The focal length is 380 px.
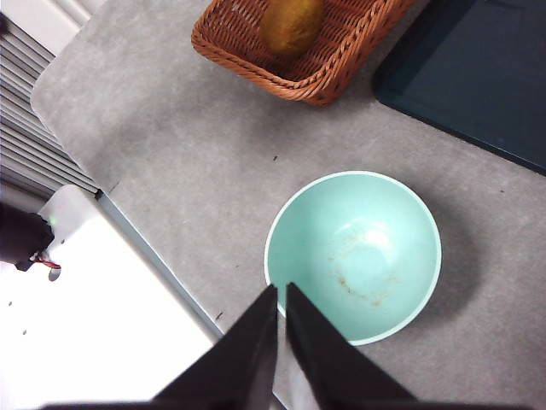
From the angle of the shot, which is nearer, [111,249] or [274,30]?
[274,30]

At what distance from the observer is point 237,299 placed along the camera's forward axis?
0.337 m

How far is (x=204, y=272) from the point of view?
36.1 centimetres

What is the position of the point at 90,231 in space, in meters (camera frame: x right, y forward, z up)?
(-0.216, 0.443, -0.031)

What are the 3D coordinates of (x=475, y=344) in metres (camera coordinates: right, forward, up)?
(0.129, 0.256, -0.093)

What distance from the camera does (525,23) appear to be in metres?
0.323

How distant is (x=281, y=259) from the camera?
29.2 centimetres

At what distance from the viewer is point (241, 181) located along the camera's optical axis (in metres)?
0.385

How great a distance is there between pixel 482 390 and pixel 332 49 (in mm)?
321

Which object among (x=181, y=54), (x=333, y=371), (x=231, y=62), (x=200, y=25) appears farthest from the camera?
(x=181, y=54)

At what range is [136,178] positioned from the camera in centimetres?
44.8

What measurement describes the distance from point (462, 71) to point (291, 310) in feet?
1.016

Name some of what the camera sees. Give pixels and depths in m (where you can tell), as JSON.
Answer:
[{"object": "kiwifruit", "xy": [291, 23], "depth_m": 0.368}, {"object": "wicker basket", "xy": [256, 64]}]

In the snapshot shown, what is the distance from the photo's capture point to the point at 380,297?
0.943 ft

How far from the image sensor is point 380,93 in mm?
354

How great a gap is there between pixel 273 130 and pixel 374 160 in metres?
0.112

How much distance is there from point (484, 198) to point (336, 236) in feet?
0.372

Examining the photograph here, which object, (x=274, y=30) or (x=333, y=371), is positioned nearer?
(x=333, y=371)
